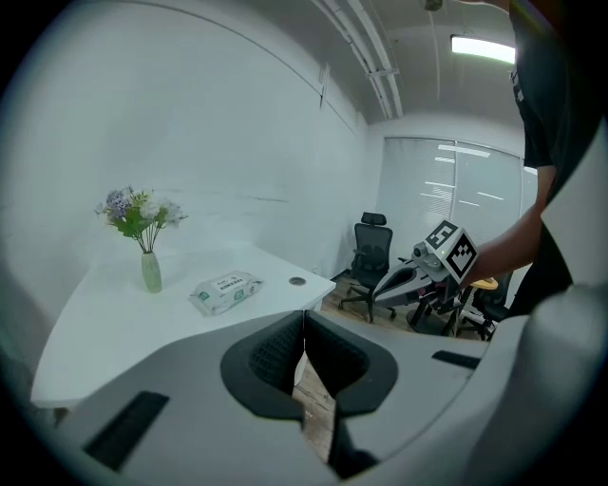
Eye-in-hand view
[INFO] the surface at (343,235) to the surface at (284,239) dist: 1.23 meters
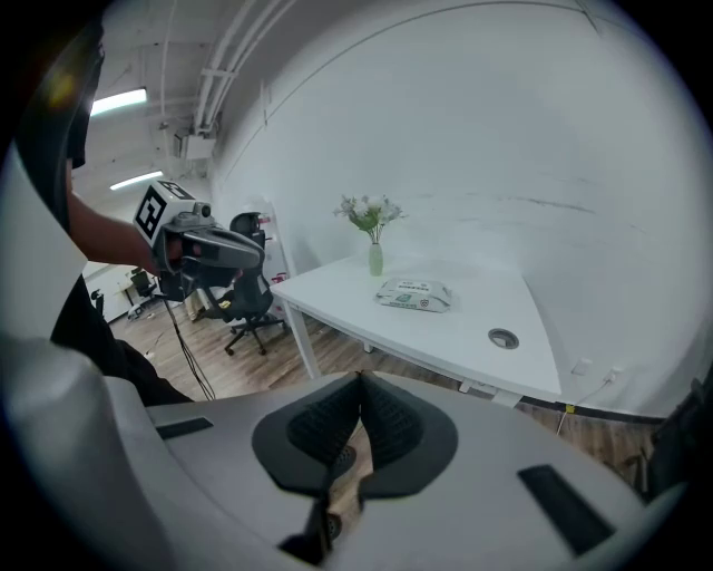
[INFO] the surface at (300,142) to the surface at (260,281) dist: 1.34 meters
